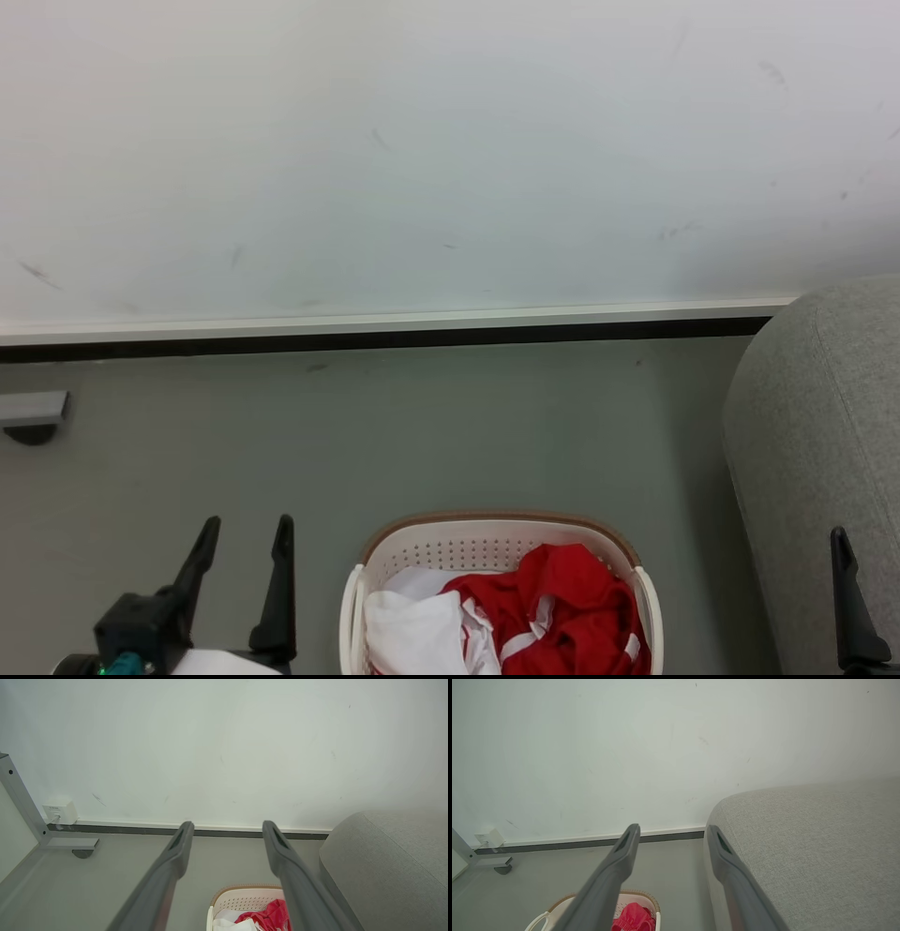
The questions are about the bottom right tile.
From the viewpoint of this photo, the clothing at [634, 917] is 40.1 cm away.
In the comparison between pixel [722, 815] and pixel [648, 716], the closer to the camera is pixel [722, 815].
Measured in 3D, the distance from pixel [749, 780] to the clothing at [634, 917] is 60.4 cm.
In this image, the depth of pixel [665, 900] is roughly 58.3 cm.
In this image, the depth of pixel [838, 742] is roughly 57.7 cm.
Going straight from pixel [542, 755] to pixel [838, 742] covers 106.8 cm.
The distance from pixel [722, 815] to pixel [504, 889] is 92.6 cm.
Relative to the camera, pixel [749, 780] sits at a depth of 66.5 cm.
